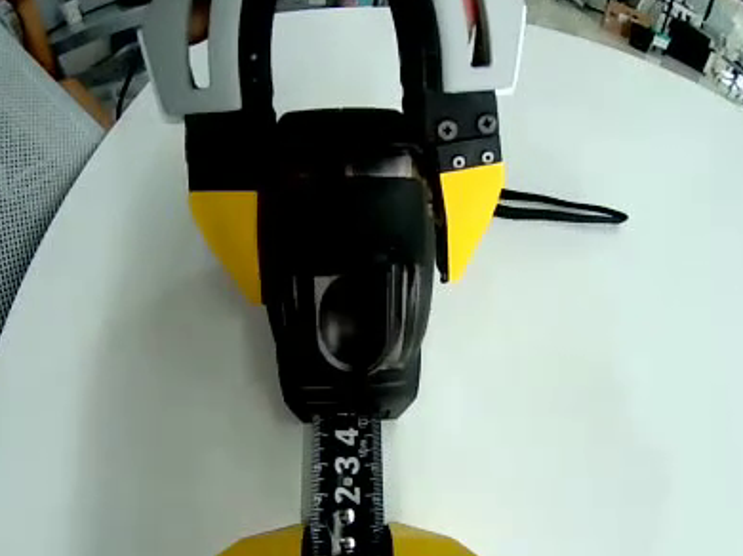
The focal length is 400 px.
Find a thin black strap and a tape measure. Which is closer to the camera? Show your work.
Thin black strap: at (580, 212), depth ≈ 18.8 cm
Tape measure: at (347, 520), depth ≈ 11.4 cm
Comparison: 11.4 < 18.8
Closer: tape measure
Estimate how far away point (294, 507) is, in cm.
12.8
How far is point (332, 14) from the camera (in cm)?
35.4
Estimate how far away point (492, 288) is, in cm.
16.7
